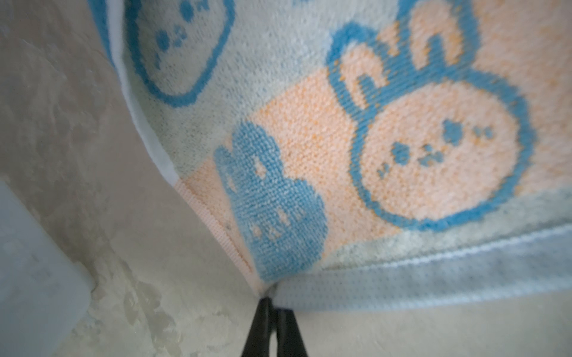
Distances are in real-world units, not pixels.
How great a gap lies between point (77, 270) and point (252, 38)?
0.174 meters

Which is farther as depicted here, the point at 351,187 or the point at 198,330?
the point at 198,330

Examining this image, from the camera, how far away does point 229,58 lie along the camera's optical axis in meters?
0.068

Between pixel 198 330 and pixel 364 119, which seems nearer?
pixel 364 119

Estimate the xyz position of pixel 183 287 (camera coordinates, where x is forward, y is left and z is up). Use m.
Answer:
(0.118, 0.053, -0.063)

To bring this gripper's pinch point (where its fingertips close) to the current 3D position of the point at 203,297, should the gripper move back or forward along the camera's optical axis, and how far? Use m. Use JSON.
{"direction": "forward", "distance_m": 0.021}

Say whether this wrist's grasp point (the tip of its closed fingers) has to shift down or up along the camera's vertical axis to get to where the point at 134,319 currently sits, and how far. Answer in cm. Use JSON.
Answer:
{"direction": "down", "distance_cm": 4.6}

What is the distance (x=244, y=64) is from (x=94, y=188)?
0.376 ft

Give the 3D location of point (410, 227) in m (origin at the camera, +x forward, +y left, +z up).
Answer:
(0.066, -0.045, -0.017)

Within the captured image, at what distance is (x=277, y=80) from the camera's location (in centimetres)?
6.4

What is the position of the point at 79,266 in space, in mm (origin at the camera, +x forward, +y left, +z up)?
(136, 132, -60)

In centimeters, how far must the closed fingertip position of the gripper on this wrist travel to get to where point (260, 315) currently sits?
2.0

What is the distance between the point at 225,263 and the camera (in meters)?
0.104

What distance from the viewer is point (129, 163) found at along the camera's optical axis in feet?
0.342

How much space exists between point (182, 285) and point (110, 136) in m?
0.086

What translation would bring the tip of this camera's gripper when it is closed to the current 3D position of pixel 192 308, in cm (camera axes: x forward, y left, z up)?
(2.6, 4.9, -2.6)

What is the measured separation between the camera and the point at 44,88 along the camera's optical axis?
107 mm

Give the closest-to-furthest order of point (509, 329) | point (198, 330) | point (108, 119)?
point (509, 329) < point (108, 119) < point (198, 330)

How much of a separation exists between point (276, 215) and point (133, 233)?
92 millimetres

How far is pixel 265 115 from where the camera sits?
0.069 m

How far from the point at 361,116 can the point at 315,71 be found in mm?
19

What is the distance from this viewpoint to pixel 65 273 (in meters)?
0.125

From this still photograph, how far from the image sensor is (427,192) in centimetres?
6.0

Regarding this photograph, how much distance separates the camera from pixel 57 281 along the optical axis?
0.392ft

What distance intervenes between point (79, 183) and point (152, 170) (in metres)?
0.057

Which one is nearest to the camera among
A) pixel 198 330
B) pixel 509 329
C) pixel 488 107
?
pixel 488 107

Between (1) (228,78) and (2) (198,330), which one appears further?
(2) (198,330)
